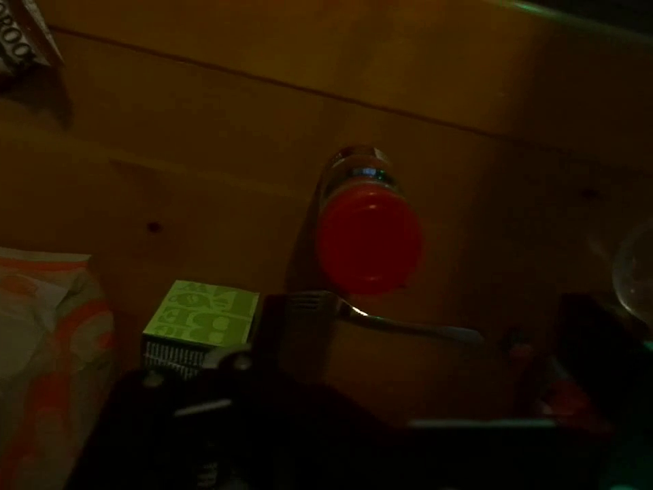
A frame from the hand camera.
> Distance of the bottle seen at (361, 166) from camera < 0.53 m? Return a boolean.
true
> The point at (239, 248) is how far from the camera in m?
Maybe 0.39 m.
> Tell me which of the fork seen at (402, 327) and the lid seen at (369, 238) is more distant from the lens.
The fork is deeper.
